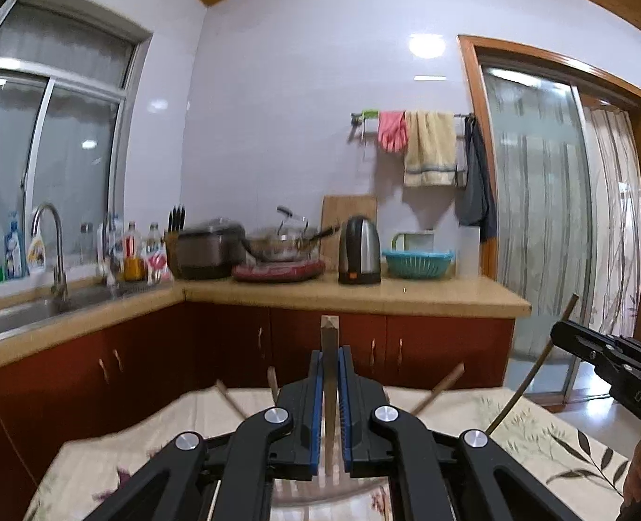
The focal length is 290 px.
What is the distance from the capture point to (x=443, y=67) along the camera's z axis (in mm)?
1125

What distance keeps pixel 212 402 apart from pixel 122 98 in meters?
1.688

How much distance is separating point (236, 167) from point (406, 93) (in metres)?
0.975

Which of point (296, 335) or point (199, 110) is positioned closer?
point (296, 335)

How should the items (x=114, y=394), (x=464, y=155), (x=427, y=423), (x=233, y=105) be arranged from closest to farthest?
(x=427, y=423) < (x=114, y=394) < (x=464, y=155) < (x=233, y=105)

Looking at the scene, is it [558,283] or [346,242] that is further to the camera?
[558,283]

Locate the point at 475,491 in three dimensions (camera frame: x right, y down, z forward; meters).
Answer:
(0.034, 0.049, 0.040)

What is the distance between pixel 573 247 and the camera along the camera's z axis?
3.969 feet

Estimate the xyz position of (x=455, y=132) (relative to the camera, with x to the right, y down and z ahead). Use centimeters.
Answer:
(59.4, -58.7, 109.6)

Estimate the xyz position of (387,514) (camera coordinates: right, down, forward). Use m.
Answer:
(0.088, 0.336, 0.265)

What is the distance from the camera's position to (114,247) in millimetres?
1064

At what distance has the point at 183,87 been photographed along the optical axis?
1.532 m

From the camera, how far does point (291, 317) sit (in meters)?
0.846

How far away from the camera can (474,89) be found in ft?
3.528

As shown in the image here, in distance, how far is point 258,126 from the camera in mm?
1446

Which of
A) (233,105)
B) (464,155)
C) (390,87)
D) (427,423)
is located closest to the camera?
(427,423)

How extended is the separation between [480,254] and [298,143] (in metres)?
1.028

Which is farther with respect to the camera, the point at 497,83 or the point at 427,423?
the point at 497,83

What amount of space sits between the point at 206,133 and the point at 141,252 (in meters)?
0.865

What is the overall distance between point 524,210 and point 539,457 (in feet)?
4.607

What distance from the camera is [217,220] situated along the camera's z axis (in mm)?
1238

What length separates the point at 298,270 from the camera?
1.017 metres

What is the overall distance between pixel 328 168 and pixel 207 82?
3.571 feet
